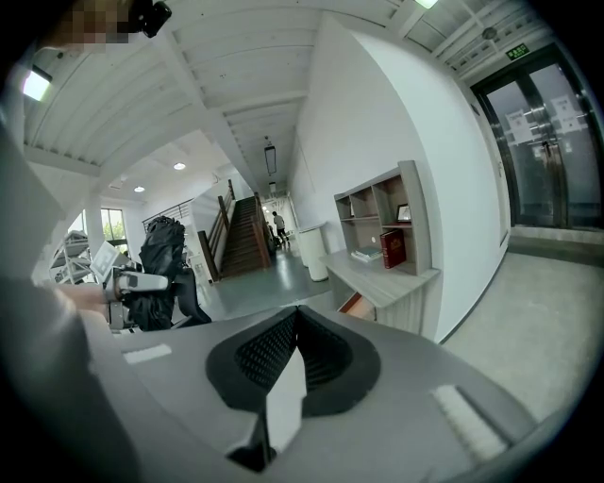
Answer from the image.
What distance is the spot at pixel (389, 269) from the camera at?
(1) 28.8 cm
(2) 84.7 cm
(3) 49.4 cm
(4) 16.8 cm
(2)
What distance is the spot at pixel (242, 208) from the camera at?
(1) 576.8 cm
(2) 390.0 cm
(1)
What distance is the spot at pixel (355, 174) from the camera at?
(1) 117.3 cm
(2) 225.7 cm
(1)
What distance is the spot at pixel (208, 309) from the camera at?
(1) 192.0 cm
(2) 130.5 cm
(1)
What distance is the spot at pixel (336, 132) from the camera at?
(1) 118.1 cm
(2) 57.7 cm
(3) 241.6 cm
(1)
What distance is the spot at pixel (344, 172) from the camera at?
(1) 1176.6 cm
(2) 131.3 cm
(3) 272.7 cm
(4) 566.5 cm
(2)
